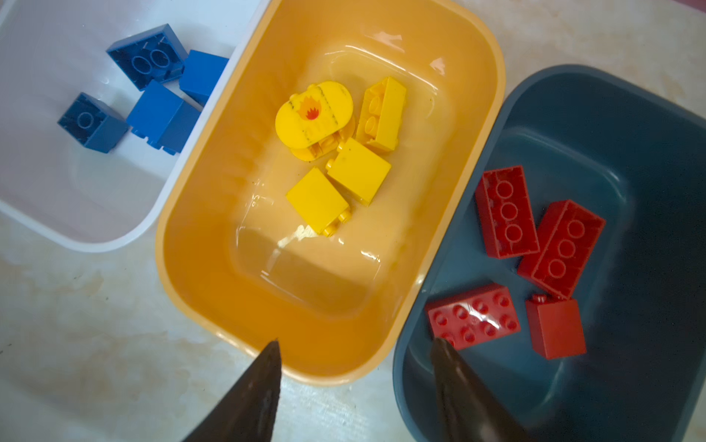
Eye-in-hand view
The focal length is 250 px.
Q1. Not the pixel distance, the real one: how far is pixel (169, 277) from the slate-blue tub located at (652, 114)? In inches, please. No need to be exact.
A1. Approximately 13in

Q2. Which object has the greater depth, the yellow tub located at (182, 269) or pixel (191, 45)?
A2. Pixel (191, 45)

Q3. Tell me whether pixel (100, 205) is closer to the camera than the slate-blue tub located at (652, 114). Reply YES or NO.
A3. NO

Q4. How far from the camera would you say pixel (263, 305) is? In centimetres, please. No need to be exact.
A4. Approximately 20cm

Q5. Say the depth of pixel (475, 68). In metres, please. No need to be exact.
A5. Approximately 0.17m

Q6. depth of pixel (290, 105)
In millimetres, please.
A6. Approximately 192mm

